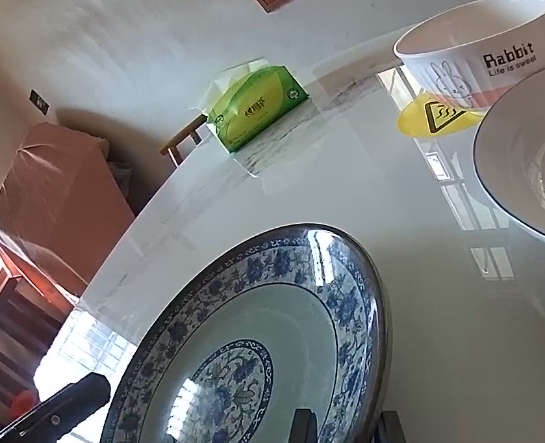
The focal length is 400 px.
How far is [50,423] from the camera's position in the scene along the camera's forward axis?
158 millimetres

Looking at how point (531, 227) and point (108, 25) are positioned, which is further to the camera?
point (108, 25)

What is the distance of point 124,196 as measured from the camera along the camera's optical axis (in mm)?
2405

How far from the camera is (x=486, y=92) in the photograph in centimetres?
20.2

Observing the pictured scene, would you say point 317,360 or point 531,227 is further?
point 317,360

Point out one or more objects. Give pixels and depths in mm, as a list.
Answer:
- rabbit bowl (479, 48): 183 mm

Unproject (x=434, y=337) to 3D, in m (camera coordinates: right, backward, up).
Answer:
(0.063, -0.142, -0.044)

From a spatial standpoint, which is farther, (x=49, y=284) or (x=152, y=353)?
(x=49, y=284)

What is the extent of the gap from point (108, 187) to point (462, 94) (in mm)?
2255

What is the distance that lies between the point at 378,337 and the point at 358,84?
1.288 feet

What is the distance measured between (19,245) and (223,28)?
5.346 feet

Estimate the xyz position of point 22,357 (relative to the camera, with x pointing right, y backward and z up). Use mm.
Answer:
(-1824, -2332, -808)

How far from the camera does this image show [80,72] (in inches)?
75.89

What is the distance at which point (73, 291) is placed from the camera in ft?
7.073

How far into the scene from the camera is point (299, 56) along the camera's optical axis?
4.354ft

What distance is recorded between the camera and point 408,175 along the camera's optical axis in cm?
23.8

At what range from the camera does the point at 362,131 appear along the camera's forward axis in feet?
1.095

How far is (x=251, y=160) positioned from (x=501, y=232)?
351 mm
